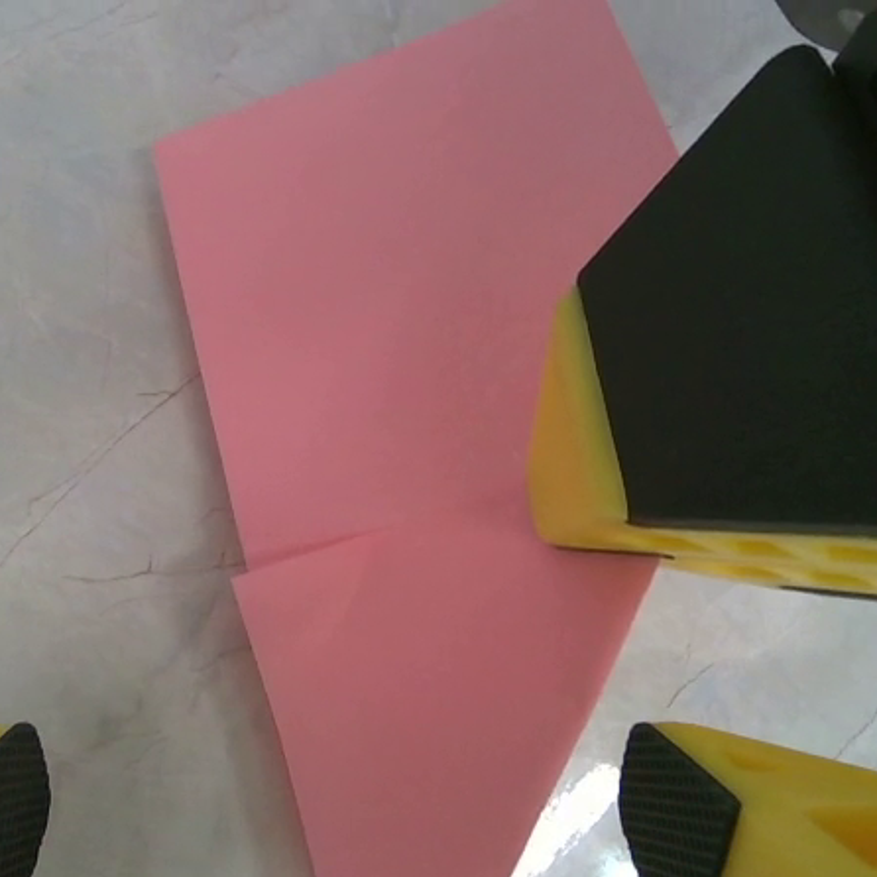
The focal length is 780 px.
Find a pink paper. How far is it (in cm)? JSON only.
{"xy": [435, 657], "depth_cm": 14.5}
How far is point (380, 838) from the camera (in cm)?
14.1
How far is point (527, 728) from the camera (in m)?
0.135
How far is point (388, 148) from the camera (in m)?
0.189
